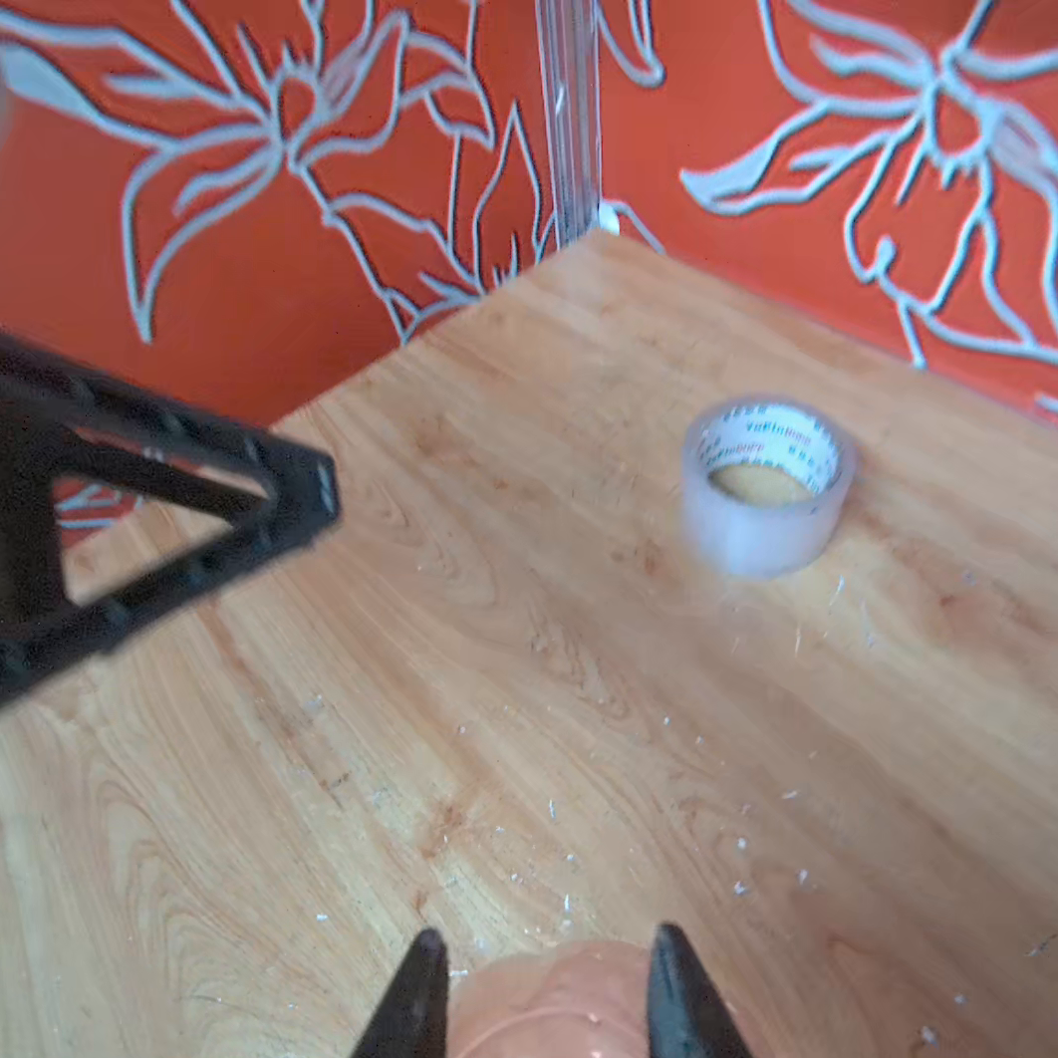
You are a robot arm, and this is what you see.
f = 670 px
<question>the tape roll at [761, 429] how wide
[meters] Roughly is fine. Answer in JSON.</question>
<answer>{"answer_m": 0.09}</answer>
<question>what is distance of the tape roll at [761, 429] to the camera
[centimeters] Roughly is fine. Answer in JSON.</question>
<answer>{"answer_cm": 41}</answer>
